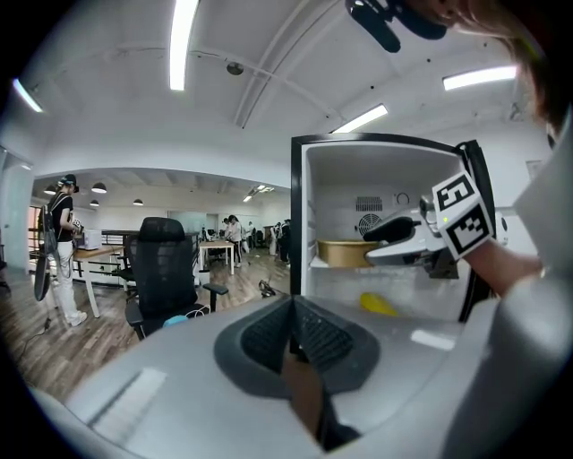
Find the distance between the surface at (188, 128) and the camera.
1.95 meters.
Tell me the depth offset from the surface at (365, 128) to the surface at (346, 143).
Depth difference is -2.09 meters.
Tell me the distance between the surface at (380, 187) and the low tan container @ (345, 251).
0.30 meters
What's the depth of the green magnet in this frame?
The camera can't see the green magnet from here.
